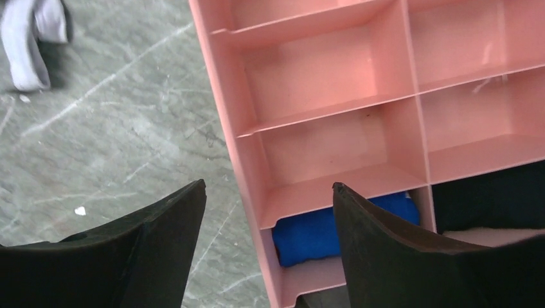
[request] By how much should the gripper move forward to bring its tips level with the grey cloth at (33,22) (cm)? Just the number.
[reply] 13.0
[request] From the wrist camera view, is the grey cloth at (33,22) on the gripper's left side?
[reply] Yep
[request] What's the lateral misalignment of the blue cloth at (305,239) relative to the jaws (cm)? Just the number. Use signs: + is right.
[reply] 2.6
